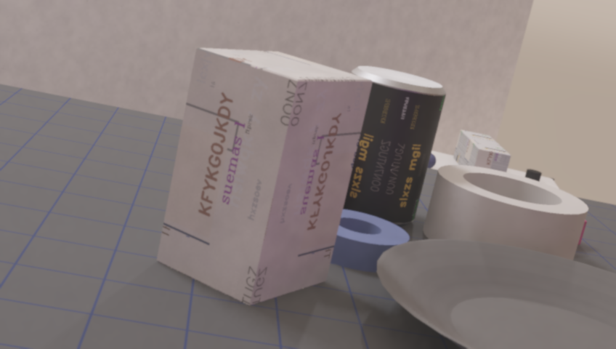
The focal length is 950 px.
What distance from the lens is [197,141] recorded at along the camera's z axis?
1.709 feet

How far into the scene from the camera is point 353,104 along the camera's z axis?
0.534 meters

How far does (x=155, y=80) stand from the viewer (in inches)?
177.23

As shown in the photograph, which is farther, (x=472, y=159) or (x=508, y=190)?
(x=472, y=159)

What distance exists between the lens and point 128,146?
78.8 centimetres

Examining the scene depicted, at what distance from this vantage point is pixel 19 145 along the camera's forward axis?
2.365 ft

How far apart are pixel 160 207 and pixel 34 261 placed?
5.83 inches

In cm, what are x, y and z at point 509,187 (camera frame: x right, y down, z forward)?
(16.1, 1.0, 75.8)

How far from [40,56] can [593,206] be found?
137.78 inches

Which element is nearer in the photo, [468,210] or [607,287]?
[607,287]

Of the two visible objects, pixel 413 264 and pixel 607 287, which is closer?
pixel 413 264

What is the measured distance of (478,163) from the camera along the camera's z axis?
2.048 m

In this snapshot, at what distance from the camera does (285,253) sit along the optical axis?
0.524 metres

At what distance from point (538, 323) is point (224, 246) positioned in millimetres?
198

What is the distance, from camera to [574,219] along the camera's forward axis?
680mm

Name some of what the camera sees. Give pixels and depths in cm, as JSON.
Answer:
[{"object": "can", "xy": [394, 145], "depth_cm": 69.8}]

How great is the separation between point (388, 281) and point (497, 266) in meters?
0.129

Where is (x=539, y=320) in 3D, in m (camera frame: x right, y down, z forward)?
(0.140, 0.088, 0.576)
